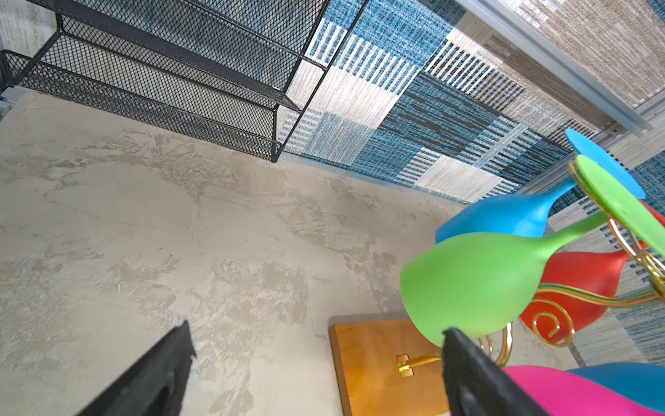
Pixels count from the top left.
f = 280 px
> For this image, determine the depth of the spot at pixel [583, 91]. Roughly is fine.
552mm.
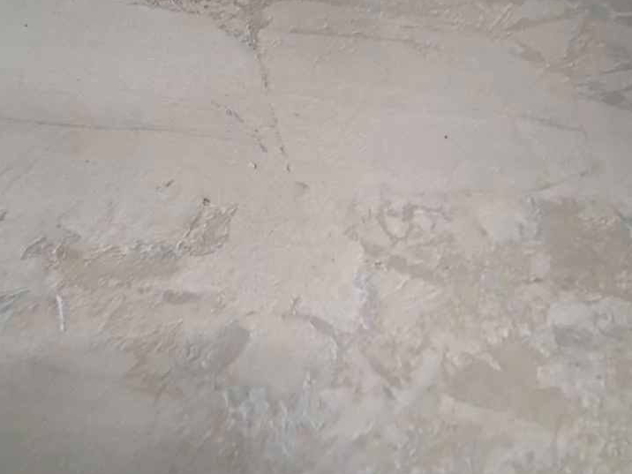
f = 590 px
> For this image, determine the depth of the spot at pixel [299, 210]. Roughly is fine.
224mm.
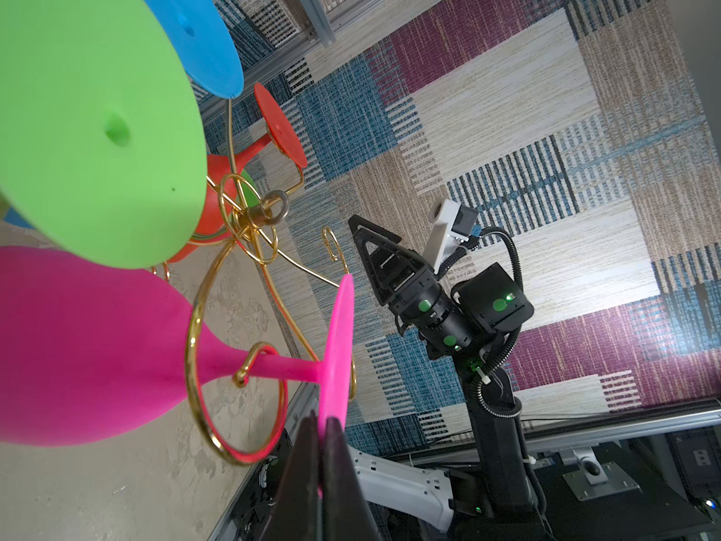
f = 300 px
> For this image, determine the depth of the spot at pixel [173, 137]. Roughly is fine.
94mm.
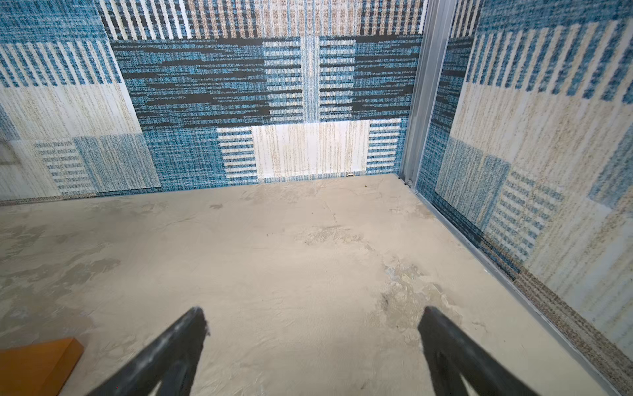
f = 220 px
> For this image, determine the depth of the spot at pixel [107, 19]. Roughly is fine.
359mm.
